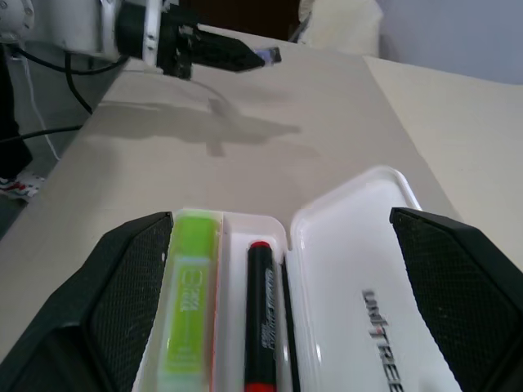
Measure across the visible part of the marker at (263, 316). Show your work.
True size: about 1.8 cm
Endpoints: (246, 316), (275, 316)
Size in pixels = 275 - 246 = 29 px
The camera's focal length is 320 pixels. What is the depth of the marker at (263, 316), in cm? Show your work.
Distance = focal length * true size / size in pixels = 320 * 1.8 / 29 = 19.9 cm
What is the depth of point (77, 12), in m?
0.247
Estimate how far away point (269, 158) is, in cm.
32.8
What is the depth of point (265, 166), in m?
0.318
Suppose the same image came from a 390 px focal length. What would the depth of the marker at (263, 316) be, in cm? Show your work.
Distance = focal length * true size / size in pixels = 390 * 1.8 / 29 = 24.2 cm
